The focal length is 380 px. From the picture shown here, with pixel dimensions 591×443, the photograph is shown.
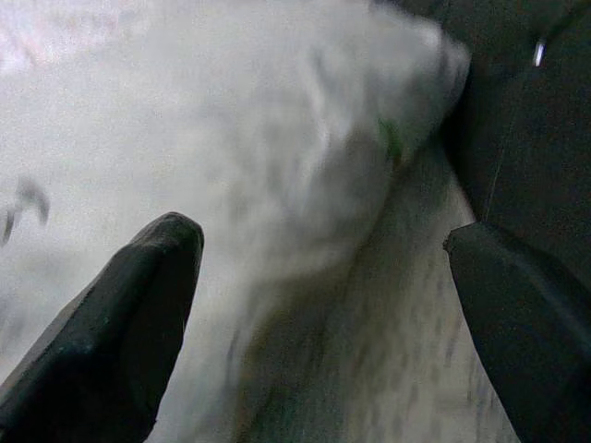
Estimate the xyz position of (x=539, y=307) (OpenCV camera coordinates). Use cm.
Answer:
(4.3, 1.6, 6.7)

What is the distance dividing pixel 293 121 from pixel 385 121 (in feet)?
0.304

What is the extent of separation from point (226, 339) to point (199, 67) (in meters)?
0.196

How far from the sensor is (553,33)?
36.3cm

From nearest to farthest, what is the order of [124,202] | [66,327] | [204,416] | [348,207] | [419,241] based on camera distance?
1. [66,327]
2. [204,416]
3. [124,202]
4. [348,207]
5. [419,241]

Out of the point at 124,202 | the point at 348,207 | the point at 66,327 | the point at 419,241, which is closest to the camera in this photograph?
the point at 66,327

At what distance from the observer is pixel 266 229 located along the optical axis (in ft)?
0.656

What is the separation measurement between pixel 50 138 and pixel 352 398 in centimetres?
26.5

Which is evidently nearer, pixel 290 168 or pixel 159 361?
pixel 159 361

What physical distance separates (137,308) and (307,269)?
5.92 inches

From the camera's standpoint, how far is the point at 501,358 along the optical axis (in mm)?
78

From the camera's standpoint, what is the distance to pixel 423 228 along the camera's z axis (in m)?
0.413

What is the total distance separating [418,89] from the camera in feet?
1.209

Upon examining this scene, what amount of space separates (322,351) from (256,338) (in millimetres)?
137

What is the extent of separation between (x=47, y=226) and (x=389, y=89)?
10.62 inches

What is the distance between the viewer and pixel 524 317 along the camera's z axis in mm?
71

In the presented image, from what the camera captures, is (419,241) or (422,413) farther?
(419,241)

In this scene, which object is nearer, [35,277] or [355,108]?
[35,277]

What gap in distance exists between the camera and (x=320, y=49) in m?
0.319

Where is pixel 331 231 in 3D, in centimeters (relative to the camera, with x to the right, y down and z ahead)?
(2.1, 0.7, 23.1)

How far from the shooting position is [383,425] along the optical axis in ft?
0.879

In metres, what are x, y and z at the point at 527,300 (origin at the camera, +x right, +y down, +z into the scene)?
(0.043, 0.015, 0.070)

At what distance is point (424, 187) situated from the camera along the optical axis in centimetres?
46.2
